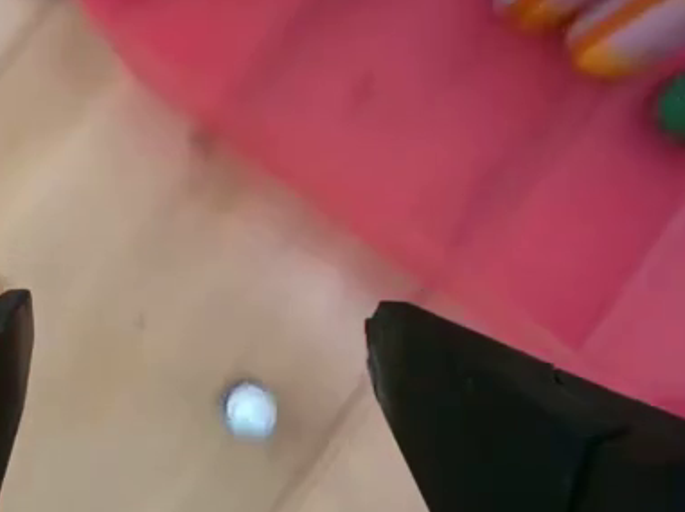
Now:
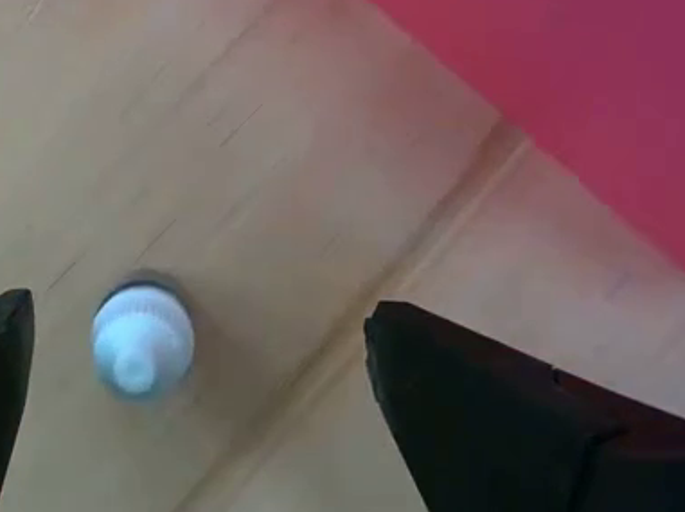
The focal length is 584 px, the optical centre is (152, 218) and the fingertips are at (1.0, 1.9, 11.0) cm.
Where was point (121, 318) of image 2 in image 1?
[242, 400]
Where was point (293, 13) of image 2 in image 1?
[301, 239]
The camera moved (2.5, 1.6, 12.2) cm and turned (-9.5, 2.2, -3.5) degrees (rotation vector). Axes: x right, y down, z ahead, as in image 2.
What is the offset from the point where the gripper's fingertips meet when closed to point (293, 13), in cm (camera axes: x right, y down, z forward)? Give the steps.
Match in image 1: (301, 239)
Lens distortion: small
Without the rotation = (301, 239) rotated by (9.5, -2.2, 3.5) degrees = (280, 150)
Shift in y = 150 - 13 = 137 px
Pixels from centre = 150 - 218 = -68 px
Depth = (focal length * move down - pixels from centre * move ahead) / shift = (584 * 1.6 - (-68) * 12.2) / 137 = (934.4 - (-829.6)) / 137 = 1764 / 137 = 12.9 cm
Right of the camera = (x - centre x) * depth / focal length = (293 - 152) * 12.9 / 584 = 3.1 cm
Down from the camera = (y - centre y) * depth / focal length = (13 - 218) * 12.9 / 584 = -4.5 cm
From the fingertips = (right, down, depth) - fingertips = (3.1, -4.5, 12.9) - (1.0, 1.9, 11.0) = (2.1, -6.4, 1.9) cm
Between the fingers? no
